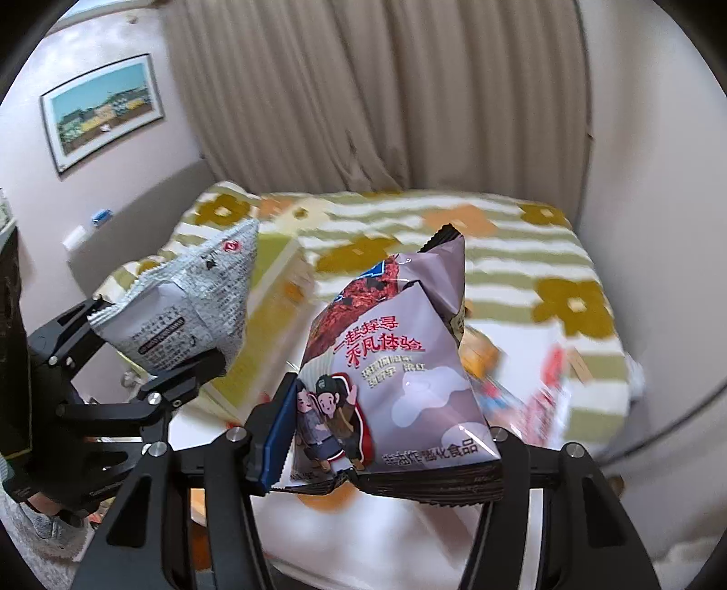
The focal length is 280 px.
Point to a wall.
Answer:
[659,227]

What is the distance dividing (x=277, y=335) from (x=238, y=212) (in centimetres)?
112.6

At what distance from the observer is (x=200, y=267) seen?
0.424 ft

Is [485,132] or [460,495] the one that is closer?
[460,495]

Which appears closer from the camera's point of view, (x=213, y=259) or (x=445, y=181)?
(x=213, y=259)

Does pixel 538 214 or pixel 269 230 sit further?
pixel 269 230

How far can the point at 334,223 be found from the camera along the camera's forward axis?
115.4cm

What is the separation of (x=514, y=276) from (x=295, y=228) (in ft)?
2.92

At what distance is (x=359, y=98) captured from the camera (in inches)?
39.93

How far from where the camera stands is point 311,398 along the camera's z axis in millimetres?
98

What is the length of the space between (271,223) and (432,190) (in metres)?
0.76

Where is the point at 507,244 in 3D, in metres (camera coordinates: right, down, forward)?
(0.501, -0.226, 0.862)

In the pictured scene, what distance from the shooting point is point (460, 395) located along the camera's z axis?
6.7cm

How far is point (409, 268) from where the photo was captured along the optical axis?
112 mm

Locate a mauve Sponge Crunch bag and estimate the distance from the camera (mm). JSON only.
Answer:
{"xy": [391, 377], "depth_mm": 77}

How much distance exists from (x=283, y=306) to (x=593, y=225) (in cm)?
127.5

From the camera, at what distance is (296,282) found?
17.58 inches

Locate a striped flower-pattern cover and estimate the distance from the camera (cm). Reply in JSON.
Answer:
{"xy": [500, 253], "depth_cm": 83.4}

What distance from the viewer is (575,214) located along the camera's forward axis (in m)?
1.02

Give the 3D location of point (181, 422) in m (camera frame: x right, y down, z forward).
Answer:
(-0.303, 0.189, 0.363)
